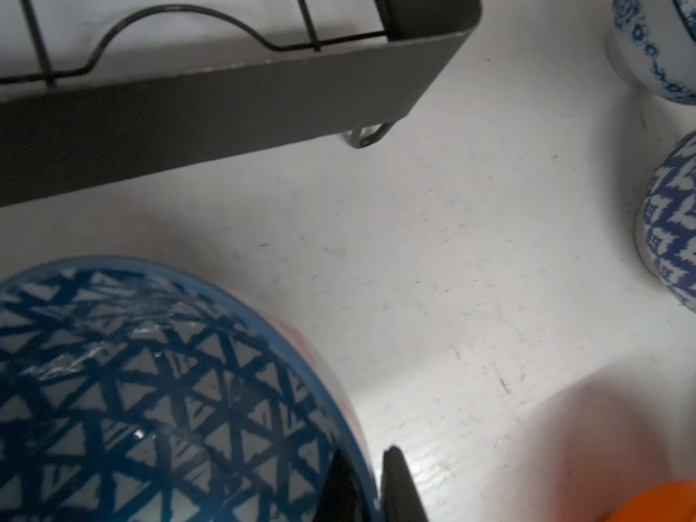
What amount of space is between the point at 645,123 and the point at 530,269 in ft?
0.447

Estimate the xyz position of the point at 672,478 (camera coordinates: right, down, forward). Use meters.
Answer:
(0.184, 0.115, 0.200)

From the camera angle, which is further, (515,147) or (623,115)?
(623,115)

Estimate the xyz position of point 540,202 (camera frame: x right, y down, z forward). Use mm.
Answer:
(106, -30, 194)

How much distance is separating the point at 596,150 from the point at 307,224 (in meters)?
0.180

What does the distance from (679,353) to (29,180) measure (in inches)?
12.39

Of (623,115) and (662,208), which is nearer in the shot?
(662,208)

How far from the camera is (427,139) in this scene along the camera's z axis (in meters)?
0.179

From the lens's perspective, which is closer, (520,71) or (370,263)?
(370,263)

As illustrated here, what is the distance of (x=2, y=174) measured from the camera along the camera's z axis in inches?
3.70

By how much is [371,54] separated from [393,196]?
0.266 feet

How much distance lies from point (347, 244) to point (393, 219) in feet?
0.083

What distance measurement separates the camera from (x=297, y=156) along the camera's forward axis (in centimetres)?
15.9

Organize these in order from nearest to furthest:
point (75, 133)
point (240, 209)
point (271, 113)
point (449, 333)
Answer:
point (75, 133) → point (271, 113) → point (240, 209) → point (449, 333)

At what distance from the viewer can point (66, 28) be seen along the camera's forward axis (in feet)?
0.437

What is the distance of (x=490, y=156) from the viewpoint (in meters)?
0.188

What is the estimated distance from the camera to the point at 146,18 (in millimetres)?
142

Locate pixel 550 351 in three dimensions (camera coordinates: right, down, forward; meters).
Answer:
(0.106, 0.044, 0.186)

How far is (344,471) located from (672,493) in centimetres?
15.9

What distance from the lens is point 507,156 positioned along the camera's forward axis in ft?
0.628

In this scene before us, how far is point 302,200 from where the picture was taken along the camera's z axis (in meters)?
0.158

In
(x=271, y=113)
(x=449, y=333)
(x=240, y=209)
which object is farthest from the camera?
(x=449, y=333)

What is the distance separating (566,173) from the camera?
202 mm
